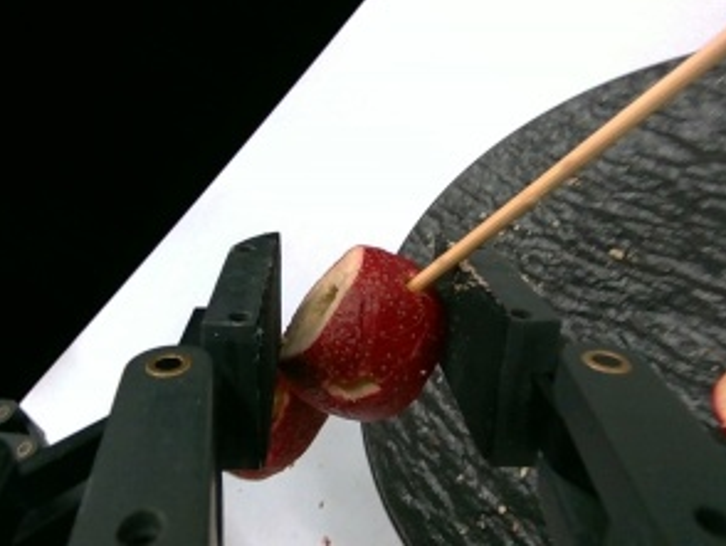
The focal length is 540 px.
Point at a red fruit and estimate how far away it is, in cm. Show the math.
Location: (361, 347)
Endpoints: (324, 412), (408, 260)
Span in pixels = sqrt((408 - 324)^2 + (412 - 260)^2) = 174 px
Physical span ≈ 2.9 cm
Distance = focal length * physical span / span in pixels = 540 * 2.9 / 174 = 9.0 cm
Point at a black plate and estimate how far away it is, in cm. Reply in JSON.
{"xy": [680, 253], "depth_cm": 16.9}
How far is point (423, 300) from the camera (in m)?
0.090
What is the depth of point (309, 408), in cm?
9.6
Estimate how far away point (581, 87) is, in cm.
26.3
